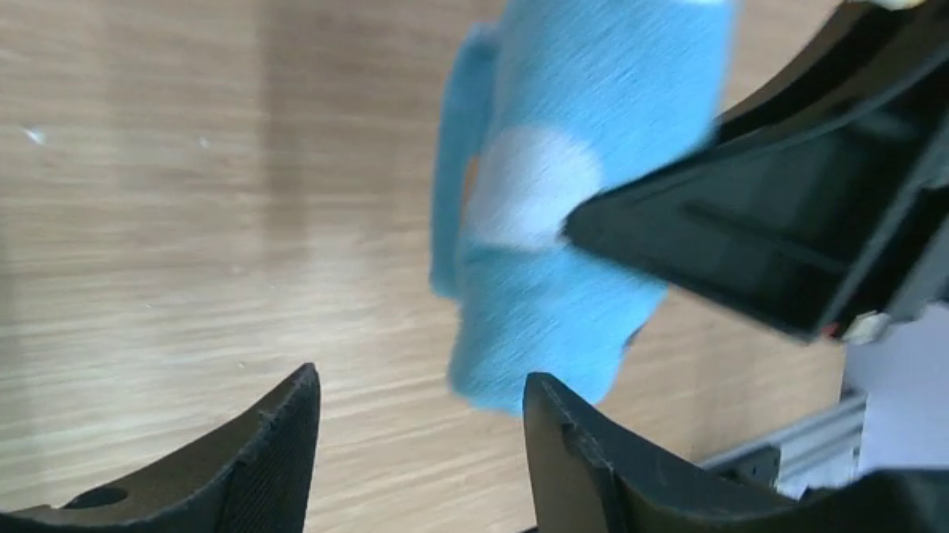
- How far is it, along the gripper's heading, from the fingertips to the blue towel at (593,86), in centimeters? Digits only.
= 7.1
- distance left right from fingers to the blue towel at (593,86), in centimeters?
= right 4.5
